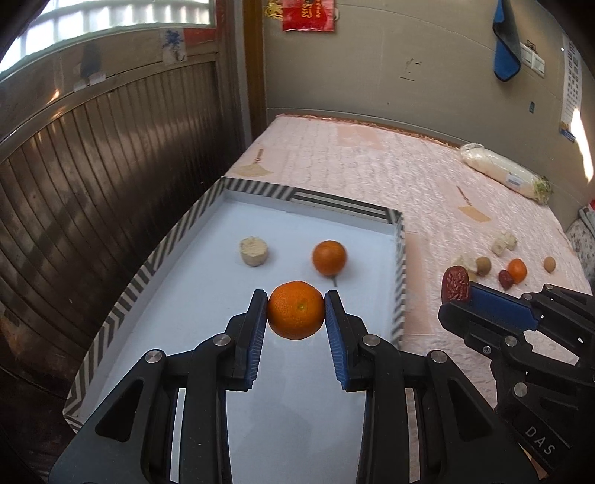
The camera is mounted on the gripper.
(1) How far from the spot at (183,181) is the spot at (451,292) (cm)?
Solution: Estimated: 50.3 centimeters.
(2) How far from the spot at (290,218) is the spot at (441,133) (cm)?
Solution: Estimated: 72.1 centimeters.
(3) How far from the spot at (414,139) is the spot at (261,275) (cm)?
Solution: Estimated: 54.5 centimeters.
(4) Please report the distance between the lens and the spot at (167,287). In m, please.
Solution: The depth is 0.202 meters.
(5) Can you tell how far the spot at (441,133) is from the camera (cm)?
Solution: Roughly 61.6 centimeters.
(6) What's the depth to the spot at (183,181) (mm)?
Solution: The depth is 447 millimeters.
